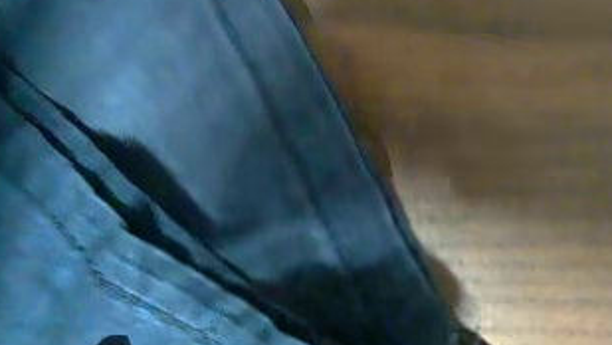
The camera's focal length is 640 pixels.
Query: i need the depth for the spot at <50, 141>
(in m)
Result: about 0.135 m
Query: distance the spot at <167, 151> and the spot at <50, 141>
(in m)
Result: about 0.026 m
Query: From this vantage point, how far off is the spot at <167, 151> (m)?
Result: about 0.131 m
Query: I'd like the distance from the camera to the spot at <272, 211>. (in m)
Result: about 0.130 m
Query: Is the separation between the spot at <264, 119> and the camera under 0.06 m? (Y/N)
Result: N
Query: Tell me the distance between the camera and the spot at <581, 62>. (in m)
Result: about 0.117 m
